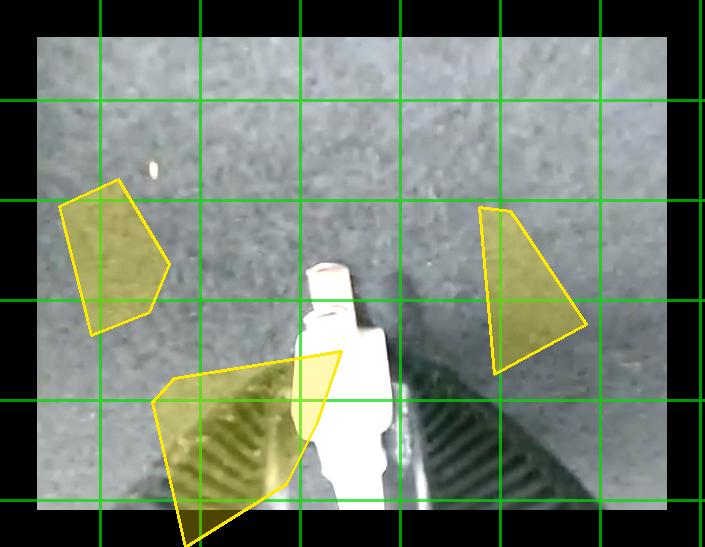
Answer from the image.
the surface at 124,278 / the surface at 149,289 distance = 5 mm.
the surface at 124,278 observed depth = 140 mm.
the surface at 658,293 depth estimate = 129 mm.
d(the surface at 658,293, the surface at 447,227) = 44 mm.
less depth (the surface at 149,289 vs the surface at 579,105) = The surface at 579,105.
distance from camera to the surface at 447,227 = 125 mm.
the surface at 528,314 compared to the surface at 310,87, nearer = The surface at 310,87.
